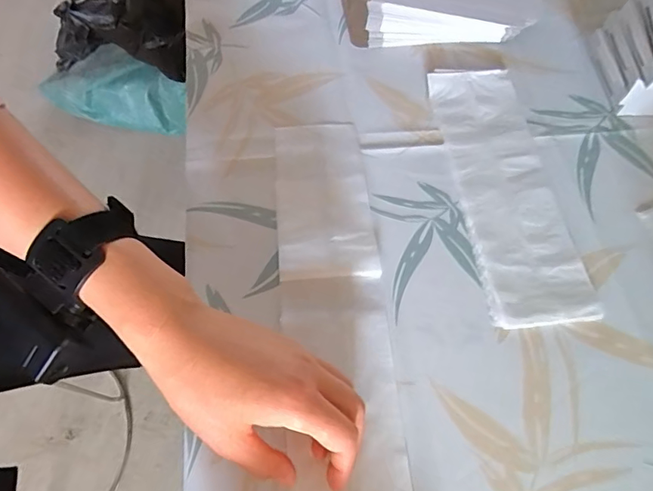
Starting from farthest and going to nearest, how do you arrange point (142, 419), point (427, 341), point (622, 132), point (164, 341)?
1. point (142, 419)
2. point (622, 132)
3. point (427, 341)
4. point (164, 341)

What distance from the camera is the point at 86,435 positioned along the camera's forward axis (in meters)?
0.775

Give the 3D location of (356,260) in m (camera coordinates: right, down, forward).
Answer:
(0.024, 0.011, 0.374)

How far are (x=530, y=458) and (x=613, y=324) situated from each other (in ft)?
0.406

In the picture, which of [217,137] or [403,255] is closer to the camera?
[403,255]

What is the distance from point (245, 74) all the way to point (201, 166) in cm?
12.3

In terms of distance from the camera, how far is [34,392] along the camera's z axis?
0.781 m

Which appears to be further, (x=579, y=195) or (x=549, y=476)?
(x=579, y=195)

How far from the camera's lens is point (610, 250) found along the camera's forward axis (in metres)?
0.395

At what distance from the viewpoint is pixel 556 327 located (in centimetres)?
35.9

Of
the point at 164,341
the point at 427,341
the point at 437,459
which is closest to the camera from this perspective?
the point at 164,341

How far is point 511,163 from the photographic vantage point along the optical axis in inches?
16.84

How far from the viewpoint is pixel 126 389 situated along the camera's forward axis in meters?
0.791

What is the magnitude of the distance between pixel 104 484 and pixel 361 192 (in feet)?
2.185

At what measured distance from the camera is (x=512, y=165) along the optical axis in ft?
1.400

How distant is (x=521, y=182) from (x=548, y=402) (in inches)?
7.33

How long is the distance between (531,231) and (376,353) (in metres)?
0.170

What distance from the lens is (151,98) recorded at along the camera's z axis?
3.205 ft

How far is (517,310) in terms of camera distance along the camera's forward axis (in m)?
0.363

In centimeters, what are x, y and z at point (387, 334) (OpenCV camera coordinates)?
(4.6, 6.6, 35.3)

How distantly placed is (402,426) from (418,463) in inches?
0.96

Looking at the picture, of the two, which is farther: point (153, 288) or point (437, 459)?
point (437, 459)

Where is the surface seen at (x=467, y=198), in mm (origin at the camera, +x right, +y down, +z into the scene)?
(122, -41, 409)
